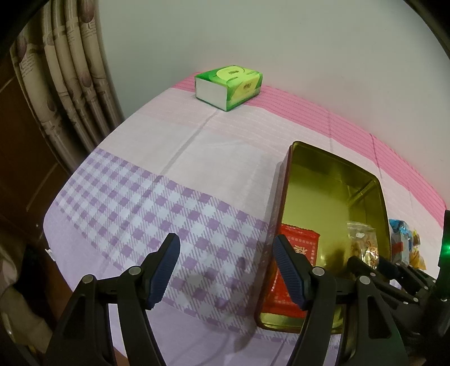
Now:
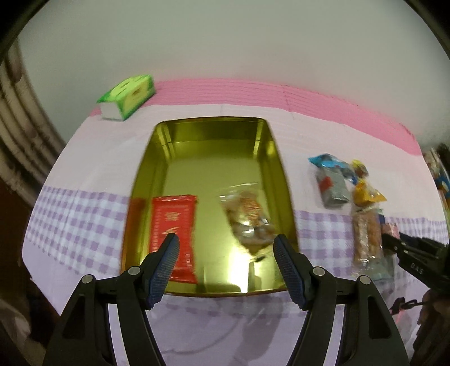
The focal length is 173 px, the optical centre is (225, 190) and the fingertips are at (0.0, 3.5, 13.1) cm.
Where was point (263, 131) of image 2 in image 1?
[371, 187]
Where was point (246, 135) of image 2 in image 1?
[351, 182]
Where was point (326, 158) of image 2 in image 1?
[401, 224]
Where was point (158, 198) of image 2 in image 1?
[286, 227]
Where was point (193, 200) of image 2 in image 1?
[317, 239]
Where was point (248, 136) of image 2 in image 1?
[352, 183]
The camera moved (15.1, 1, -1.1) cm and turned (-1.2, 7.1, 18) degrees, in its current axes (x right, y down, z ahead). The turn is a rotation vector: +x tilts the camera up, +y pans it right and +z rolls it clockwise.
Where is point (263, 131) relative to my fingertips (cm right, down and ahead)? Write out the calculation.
Same point in image 1: (371, 187)
Lens distortion: too large to triangulate
Depth by eye ≈ 25.9 cm
Right of the camera ≈ 6.0 cm
Down from the camera ≈ -9.4 cm
Offset = (right, down, depth) - fingertips = (6.0, -9.4, 25.9) - (0.0, 3.5, 13.1) = (6.0, -12.9, 12.8) cm
Would the fingertips close on that exact spot? no
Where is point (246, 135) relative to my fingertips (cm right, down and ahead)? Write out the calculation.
Same point in image 1: (351, 182)
Lens distortion: too large to triangulate
Depth by eye ≈ 28.0 cm
Right of the camera ≈ 3.6 cm
Down from the camera ≈ -9.3 cm
Offset = (right, down, depth) - fingertips = (3.6, -9.3, 28.0) - (0.0, 3.5, 13.1) = (3.6, -12.8, 14.9) cm
Would the fingertips close on that exact spot? no
